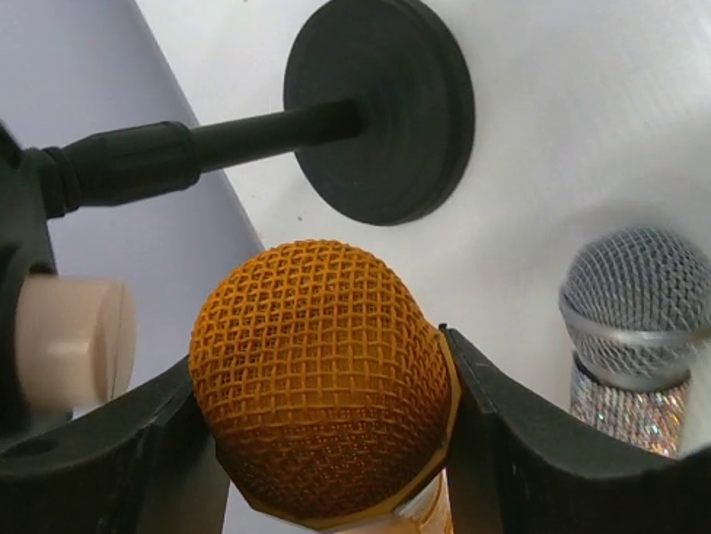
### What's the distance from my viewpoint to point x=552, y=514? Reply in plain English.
Its depth is about 0.06 meters.

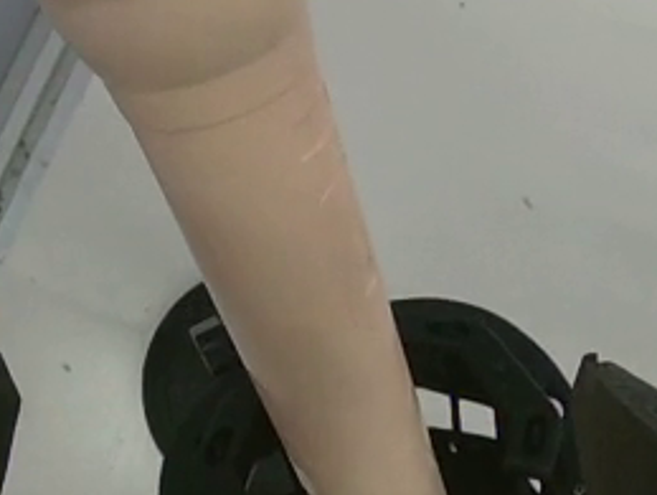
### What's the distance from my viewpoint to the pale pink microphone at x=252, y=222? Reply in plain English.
Its depth is about 0.17 meters.

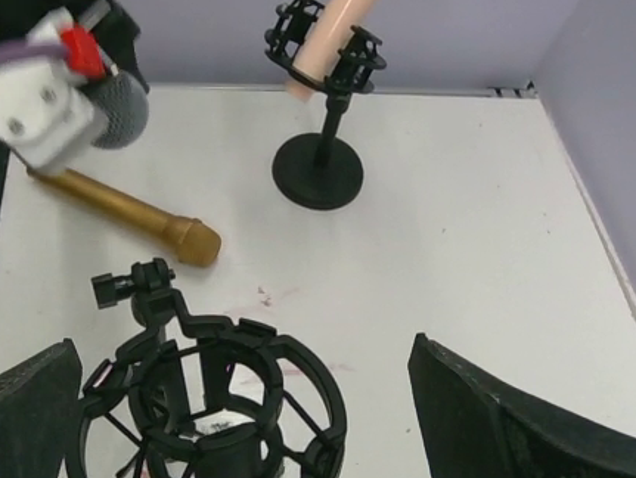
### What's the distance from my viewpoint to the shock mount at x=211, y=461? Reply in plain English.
Its depth is about 0.18 meters.

